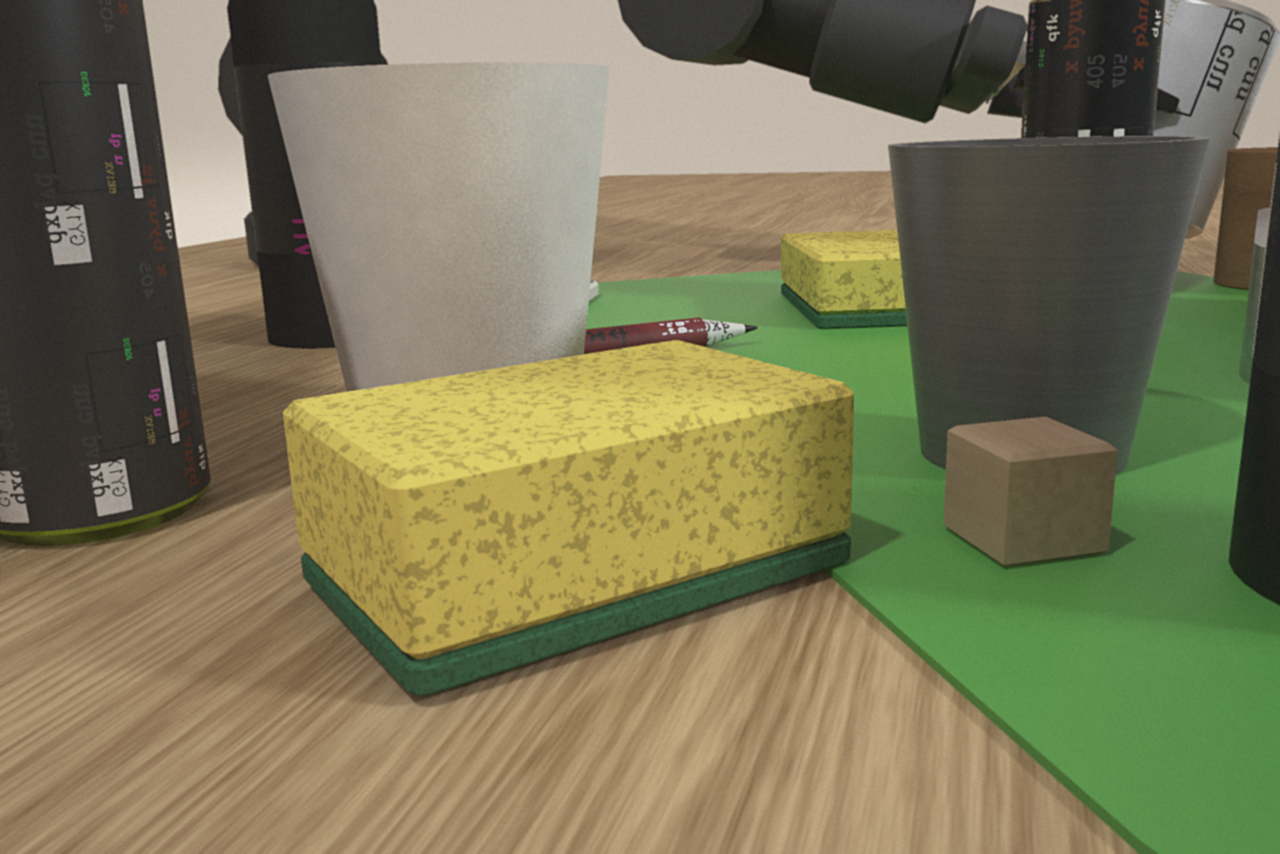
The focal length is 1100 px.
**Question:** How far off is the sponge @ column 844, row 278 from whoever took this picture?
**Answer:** 45.4 cm

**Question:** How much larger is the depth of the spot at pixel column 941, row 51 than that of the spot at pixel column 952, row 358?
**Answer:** 30.1 cm

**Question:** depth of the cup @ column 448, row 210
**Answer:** 27.0 cm

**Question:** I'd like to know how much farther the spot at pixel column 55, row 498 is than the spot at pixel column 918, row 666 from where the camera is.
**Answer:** 5.9 cm

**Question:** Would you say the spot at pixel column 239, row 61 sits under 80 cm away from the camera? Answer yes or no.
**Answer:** yes

